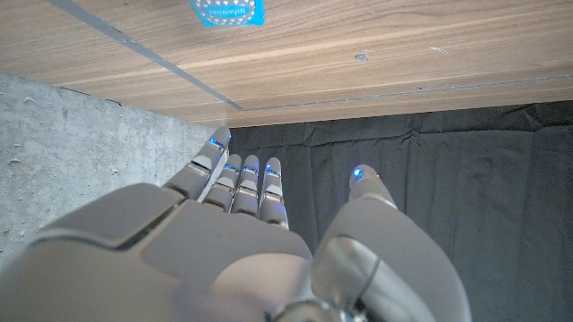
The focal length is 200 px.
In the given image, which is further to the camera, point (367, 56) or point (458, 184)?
point (458, 184)

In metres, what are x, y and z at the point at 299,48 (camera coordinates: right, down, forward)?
(0.021, -0.136, 0.250)

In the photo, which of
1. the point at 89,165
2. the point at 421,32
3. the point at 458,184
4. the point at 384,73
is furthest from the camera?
the point at 458,184

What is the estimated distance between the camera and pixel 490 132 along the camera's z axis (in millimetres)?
730

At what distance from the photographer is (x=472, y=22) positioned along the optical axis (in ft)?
0.709

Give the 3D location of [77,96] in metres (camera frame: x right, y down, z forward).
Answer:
(-0.372, -0.117, 0.360)

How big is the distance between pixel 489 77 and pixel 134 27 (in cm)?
57.9

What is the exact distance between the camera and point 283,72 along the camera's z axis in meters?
0.319

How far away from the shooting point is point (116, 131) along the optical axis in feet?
1.414

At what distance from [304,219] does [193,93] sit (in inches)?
27.83

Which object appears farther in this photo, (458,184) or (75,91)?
(458,184)

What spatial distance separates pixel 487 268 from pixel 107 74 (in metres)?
1.282

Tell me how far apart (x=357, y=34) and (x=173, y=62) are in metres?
0.238

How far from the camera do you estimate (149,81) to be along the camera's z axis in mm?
329

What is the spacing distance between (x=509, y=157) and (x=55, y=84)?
1274mm

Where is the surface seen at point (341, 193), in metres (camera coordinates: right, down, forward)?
(0.259, 0.113, 0.870)

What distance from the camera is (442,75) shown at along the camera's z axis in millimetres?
363

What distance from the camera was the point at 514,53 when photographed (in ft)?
0.947

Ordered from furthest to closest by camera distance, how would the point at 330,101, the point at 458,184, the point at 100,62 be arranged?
the point at 458,184, the point at 330,101, the point at 100,62

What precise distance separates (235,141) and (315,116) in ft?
1.398

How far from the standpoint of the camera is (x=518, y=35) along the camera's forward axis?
245 millimetres

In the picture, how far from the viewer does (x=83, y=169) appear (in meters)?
0.367

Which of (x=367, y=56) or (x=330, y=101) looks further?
(x=330, y=101)
